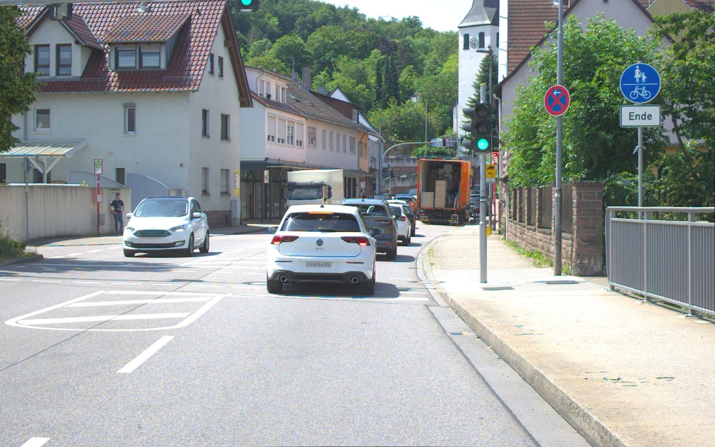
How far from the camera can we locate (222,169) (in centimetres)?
6548

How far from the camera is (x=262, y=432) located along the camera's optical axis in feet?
27.6

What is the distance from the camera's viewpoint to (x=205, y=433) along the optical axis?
8.35 metres

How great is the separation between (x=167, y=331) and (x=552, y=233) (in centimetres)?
1725

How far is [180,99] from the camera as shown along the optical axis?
6224 cm

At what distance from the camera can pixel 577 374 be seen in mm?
10572

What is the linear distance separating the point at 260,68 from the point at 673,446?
2807 inches

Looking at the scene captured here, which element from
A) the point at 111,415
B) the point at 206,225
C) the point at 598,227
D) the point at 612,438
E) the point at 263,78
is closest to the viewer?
the point at 612,438

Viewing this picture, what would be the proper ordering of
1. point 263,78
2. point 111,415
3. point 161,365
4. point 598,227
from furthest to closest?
1. point 263,78
2. point 598,227
3. point 161,365
4. point 111,415

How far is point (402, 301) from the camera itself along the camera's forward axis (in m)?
19.7

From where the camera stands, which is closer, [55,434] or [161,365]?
[55,434]

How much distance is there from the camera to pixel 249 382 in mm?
10708

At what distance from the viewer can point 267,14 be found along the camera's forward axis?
2369 centimetres

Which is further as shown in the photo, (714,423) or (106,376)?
(106,376)

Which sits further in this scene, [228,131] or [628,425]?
[228,131]

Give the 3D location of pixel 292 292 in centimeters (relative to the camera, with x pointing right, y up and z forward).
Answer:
(-102, -118, 2058)

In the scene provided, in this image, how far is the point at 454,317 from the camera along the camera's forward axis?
57.4ft

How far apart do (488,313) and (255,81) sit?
54.7 metres

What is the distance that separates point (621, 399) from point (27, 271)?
56.5 ft

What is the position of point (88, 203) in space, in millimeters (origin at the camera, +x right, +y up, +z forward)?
(-10316, 593, 49429)

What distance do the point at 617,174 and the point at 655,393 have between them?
17185mm

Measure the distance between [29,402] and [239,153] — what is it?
59.3m

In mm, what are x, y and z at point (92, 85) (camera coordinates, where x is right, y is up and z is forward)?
(-12913, 6512, 62677)
